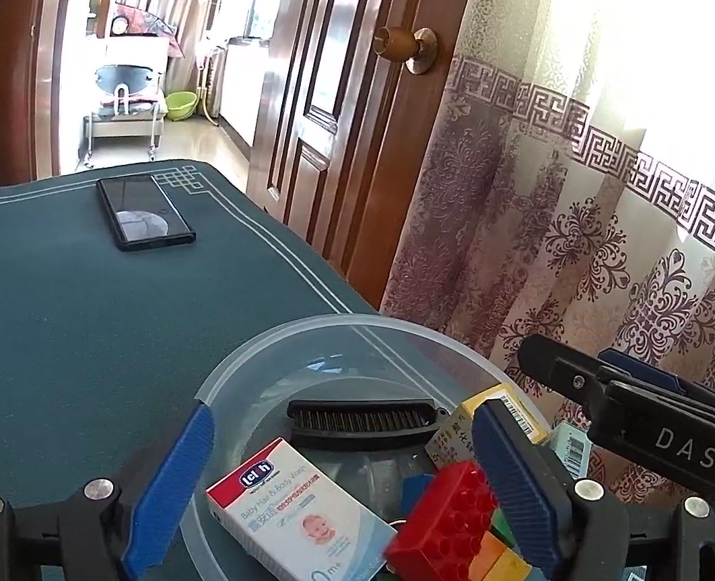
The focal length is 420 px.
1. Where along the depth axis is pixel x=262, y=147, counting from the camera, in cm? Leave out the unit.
118.9
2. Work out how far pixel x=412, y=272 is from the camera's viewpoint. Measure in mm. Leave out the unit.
543
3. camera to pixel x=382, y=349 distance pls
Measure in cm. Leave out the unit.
28.0
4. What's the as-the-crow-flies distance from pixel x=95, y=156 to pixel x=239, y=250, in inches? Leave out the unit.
115.8
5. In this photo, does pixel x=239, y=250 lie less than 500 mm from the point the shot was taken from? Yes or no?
yes
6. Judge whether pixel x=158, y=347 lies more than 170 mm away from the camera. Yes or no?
yes
